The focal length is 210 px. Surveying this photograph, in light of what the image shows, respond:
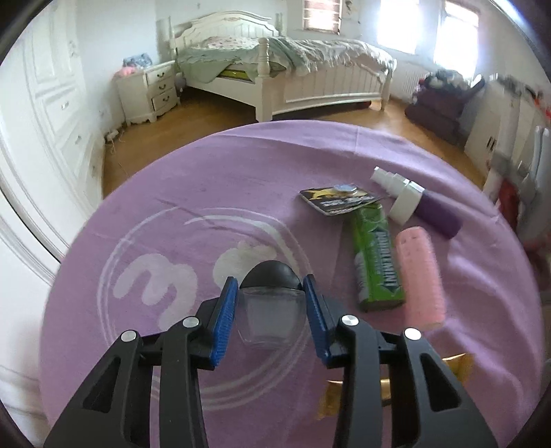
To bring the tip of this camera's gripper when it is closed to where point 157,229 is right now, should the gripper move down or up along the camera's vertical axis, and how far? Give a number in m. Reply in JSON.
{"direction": "up", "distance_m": 0.036}

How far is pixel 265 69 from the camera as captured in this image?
39.71 inches

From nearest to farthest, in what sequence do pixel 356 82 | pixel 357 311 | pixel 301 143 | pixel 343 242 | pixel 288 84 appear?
pixel 357 311
pixel 343 242
pixel 301 143
pixel 288 84
pixel 356 82

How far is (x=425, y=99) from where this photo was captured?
1644 millimetres

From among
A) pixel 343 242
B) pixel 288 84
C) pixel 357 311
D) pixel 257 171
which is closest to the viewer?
pixel 357 311

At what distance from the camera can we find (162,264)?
0.134 metres

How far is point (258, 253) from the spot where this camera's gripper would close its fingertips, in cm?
2.4

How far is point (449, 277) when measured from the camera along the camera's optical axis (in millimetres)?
126

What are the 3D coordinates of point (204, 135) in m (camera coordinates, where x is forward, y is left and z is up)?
(1.426, 0.496, 0.715)

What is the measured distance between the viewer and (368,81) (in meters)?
1.596

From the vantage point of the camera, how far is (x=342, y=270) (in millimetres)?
136

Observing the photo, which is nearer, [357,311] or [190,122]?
[357,311]

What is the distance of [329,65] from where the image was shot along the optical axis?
3.854 ft

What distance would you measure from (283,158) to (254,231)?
100 millimetres

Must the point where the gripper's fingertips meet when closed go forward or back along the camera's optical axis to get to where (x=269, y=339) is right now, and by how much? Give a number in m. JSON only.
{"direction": "back", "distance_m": 0.028}

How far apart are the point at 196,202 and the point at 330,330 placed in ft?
0.476

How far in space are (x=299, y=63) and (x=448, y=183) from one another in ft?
4.312

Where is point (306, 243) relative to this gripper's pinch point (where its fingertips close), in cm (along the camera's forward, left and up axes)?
(1.9, -2.6, 2.6)

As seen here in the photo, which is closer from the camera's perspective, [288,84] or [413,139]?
[288,84]

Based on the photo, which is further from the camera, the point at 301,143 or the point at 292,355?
the point at 301,143

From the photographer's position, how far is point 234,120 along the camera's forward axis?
158.3 centimetres

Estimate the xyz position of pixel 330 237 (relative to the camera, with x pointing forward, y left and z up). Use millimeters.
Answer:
(152, -44, -5)

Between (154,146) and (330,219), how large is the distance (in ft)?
5.471

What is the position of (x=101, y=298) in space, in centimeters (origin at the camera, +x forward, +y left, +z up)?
(11.1, 12.2, -4.9)

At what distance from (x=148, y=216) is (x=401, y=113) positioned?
9.935 feet

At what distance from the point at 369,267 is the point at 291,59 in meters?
1.432

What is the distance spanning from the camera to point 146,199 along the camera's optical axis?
173mm
